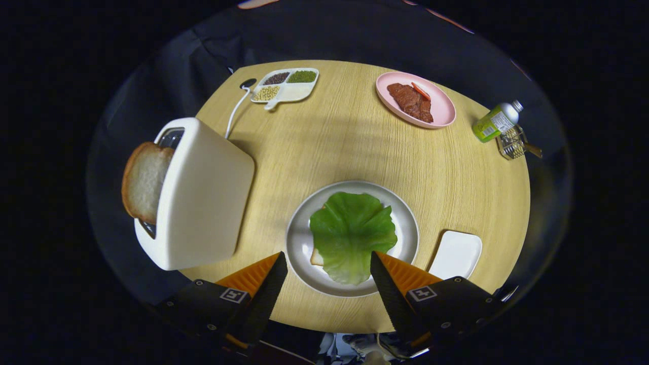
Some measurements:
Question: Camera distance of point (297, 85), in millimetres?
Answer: 314 millimetres

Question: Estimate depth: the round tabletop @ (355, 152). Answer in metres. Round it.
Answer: 0.28 metres

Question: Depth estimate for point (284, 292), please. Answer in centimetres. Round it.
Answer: 23 centimetres

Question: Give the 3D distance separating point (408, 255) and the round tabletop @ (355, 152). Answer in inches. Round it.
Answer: 9 inches

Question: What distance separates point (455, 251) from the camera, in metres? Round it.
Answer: 0.23 metres

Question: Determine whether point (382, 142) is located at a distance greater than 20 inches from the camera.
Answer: Nope

